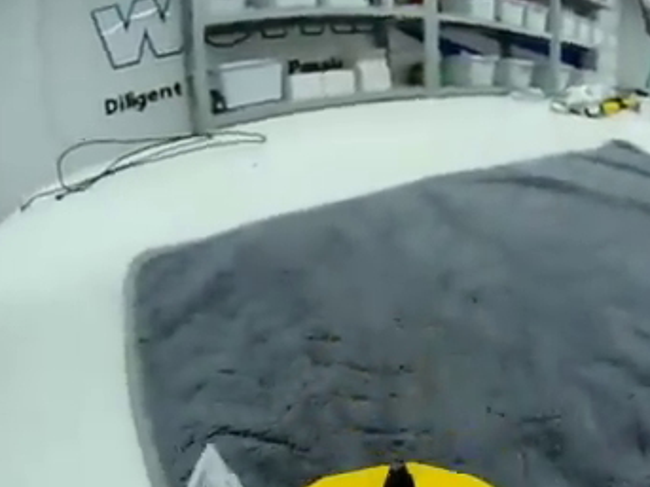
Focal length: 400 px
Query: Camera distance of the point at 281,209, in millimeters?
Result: Estimated at 369 millimeters.
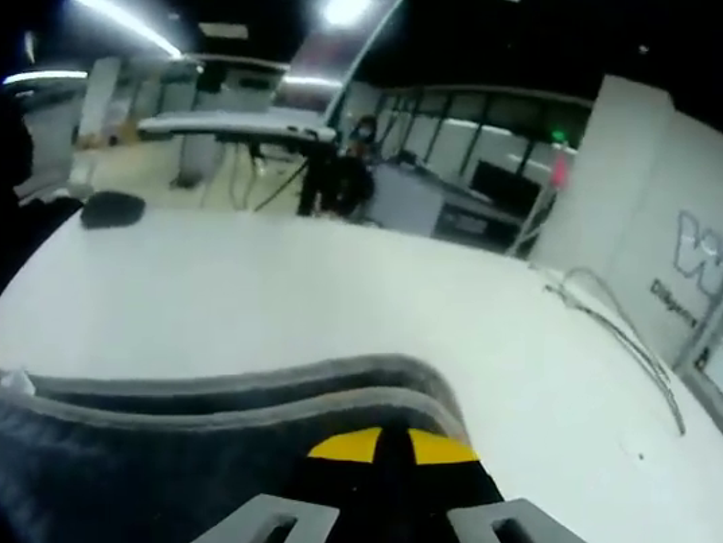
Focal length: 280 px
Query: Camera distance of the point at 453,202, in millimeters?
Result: Estimated at 1903 millimeters.
